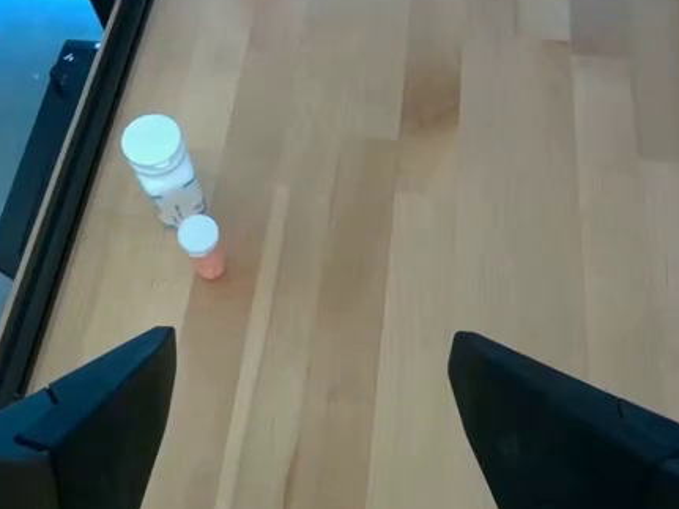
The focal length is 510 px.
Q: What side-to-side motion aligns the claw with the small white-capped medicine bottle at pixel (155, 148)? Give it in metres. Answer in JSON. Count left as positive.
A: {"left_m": 0.084}
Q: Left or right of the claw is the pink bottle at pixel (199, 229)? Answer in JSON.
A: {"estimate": "left"}
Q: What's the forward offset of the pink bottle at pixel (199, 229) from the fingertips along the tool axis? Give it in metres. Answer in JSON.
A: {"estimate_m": 0.220}
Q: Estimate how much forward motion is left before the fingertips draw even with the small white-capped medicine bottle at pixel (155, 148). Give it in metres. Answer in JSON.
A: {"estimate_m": 0.236}
